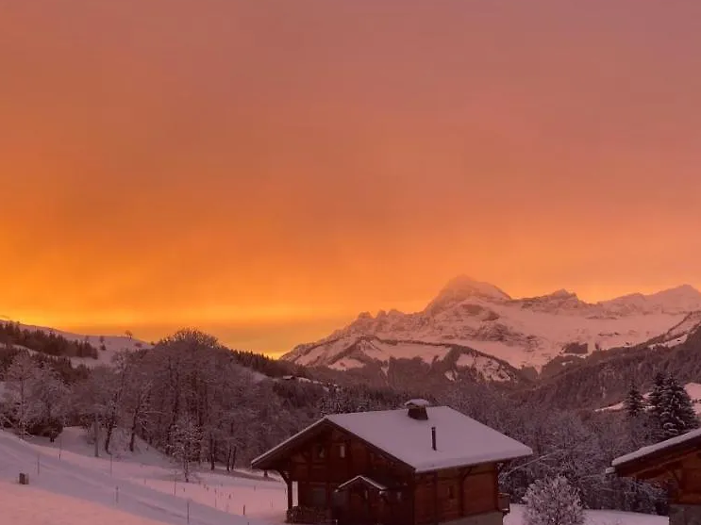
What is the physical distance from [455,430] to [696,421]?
40.2 meters

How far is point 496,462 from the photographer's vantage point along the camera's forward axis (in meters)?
44.4

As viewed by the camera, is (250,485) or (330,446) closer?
(330,446)

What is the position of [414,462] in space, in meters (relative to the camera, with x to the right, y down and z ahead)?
(3.42, 10.59, 39.67)

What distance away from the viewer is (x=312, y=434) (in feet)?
148

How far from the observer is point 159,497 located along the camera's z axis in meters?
35.1

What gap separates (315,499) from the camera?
4484cm

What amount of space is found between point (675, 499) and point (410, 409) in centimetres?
1975

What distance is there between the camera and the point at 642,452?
30706mm

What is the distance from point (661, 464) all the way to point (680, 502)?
5.68ft

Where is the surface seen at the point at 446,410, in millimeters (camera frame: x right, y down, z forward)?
(6466, 9955, 50100)

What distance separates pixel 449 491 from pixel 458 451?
2.35 m

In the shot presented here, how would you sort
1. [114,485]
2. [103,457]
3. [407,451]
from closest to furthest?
[114,485], [407,451], [103,457]

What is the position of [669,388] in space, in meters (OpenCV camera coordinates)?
(31.88, 12.73, 72.34)

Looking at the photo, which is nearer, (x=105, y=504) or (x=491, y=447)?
(x=105, y=504)

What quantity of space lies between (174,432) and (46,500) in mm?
57775

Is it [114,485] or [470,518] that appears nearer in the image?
[114,485]

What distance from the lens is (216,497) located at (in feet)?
184

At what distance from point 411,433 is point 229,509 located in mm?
13817

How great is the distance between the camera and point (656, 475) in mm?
30988

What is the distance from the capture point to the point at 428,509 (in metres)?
40.8

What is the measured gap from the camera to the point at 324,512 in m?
43.8

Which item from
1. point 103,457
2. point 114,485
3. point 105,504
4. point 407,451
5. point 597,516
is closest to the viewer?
point 105,504
